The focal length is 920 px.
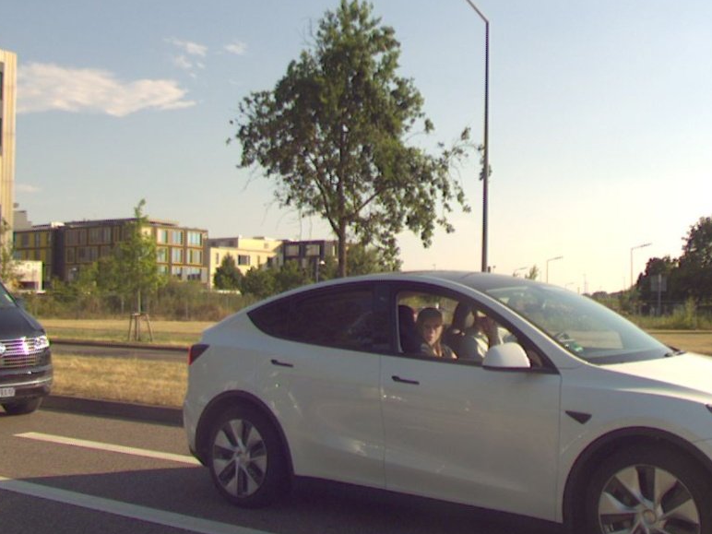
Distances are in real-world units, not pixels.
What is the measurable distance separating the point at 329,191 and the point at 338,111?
313cm

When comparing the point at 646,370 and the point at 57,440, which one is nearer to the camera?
the point at 646,370

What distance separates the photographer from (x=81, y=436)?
31.8ft

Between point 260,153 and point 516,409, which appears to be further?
point 260,153

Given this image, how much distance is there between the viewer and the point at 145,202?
3566cm

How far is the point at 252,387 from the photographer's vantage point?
245 inches

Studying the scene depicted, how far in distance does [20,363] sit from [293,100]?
718 inches

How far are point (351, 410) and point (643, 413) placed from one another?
1.88 metres

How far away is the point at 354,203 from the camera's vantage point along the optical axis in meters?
33.5

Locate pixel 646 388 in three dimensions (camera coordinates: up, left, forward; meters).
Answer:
(-0.61, -1.49, 4.68)

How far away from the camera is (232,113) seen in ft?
91.8

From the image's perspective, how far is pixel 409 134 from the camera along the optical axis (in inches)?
1239

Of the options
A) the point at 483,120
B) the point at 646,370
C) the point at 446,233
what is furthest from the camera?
the point at 446,233

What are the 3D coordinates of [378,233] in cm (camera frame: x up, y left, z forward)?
(98, -71, 2795)

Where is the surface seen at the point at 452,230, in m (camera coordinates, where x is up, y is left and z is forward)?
(1.12, -3.05, 28.94)

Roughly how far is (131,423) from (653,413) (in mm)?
7334

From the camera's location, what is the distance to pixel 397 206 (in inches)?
1194

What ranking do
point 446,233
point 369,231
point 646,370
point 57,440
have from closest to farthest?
point 646,370, point 57,440, point 446,233, point 369,231

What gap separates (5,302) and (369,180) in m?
19.7

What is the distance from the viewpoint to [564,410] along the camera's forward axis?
4.84 m

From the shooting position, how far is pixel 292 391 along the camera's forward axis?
606cm

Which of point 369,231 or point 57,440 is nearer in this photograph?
point 57,440

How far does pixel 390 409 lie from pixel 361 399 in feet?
0.77
